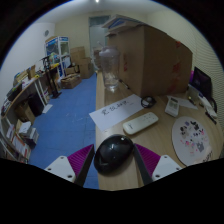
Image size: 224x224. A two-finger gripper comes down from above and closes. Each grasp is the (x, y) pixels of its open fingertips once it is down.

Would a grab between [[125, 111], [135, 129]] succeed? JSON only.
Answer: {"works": false, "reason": "finger_hits_object"}

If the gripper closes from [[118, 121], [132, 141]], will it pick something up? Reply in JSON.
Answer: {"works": false, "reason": "off_balance"}

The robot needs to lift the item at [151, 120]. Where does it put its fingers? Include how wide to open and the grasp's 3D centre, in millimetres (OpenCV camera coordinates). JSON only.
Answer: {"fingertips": [[137, 114], [144, 136]], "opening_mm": 85, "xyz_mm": [87, 38, 252]}

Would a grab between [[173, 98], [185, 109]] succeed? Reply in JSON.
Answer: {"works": false, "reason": "slips"}

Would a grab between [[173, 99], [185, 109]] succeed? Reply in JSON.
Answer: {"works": false, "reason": "slips"}

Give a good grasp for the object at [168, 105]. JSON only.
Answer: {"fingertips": [[165, 103], [179, 110]]}

